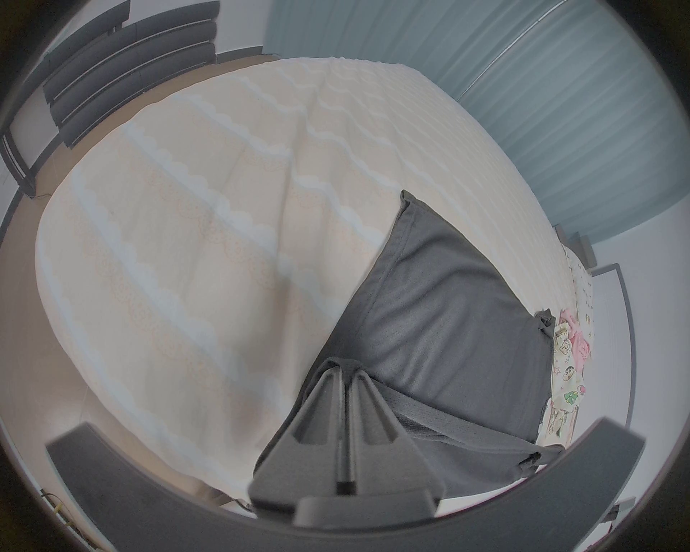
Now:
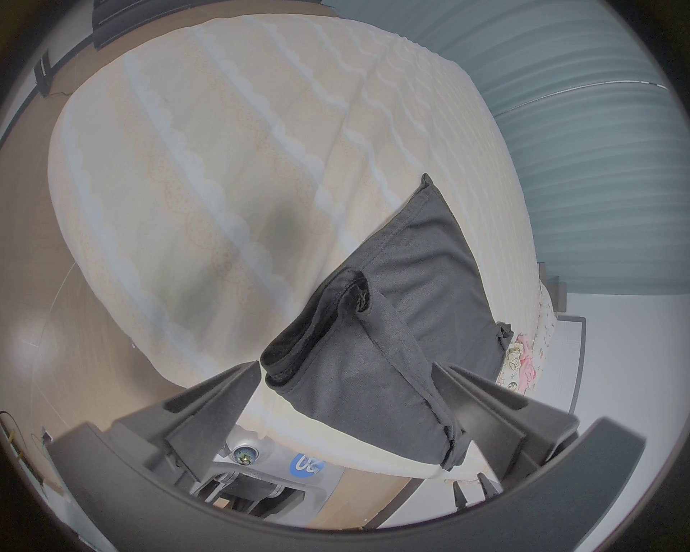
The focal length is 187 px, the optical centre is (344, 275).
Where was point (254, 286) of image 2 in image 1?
[236, 389]
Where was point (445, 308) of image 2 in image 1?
[472, 332]
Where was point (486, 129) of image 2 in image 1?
[454, 117]
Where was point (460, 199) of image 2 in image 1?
[452, 201]
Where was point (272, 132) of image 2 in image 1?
[215, 213]
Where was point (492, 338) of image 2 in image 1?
[535, 334]
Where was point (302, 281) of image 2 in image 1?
[287, 370]
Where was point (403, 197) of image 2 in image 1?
[384, 227]
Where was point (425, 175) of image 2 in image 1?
[403, 192]
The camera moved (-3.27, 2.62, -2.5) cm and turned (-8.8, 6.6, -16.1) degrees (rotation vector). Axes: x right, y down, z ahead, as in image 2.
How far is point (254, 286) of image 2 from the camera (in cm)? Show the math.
Match in image 1: (236, 389)
Lens distortion: too large to triangulate
Depth by eye ≈ 12.1 cm
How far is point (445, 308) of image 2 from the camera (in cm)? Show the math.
Match in image 1: (472, 332)
Lens distortion: too large to triangulate
Depth by eye ≈ 23.5 cm
